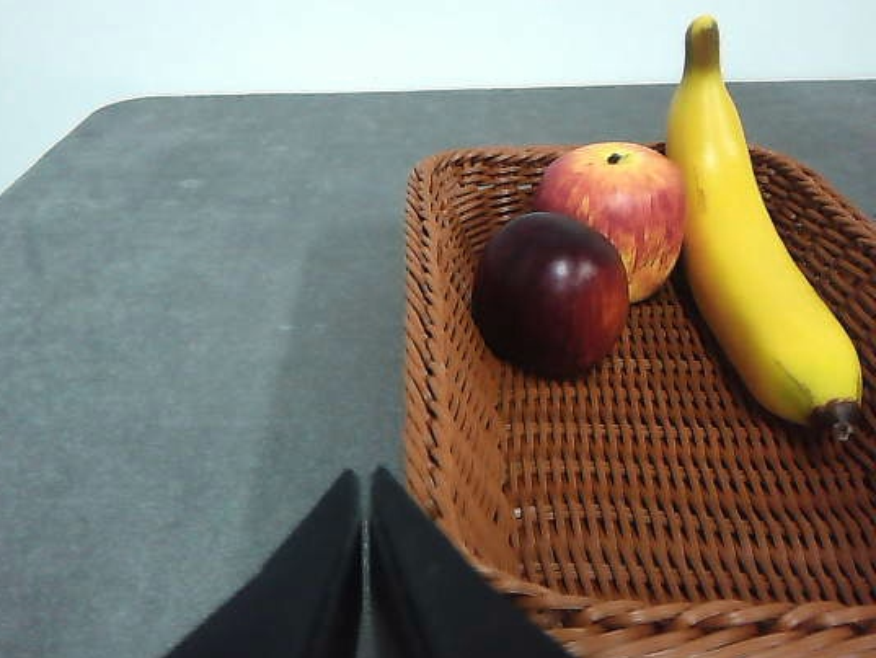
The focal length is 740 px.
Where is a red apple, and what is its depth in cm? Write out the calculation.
Position in the image: (623, 209)
Endpoints: (570, 150), (678, 259)
Size in pixels = √((678 - 570)² + (259 - 150)²) = 153 px
Actual size ≈ 7.0 cm
Depth = focal length · actual size / size in pixels = 740 · 7.0 / 153 = 33.9 cm
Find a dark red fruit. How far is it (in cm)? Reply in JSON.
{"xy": [550, 293], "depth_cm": 28.6}
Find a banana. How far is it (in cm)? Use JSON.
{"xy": [754, 255], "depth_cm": 31.5}
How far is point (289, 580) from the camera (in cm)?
8.7
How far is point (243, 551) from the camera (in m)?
0.254
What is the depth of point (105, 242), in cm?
45.1
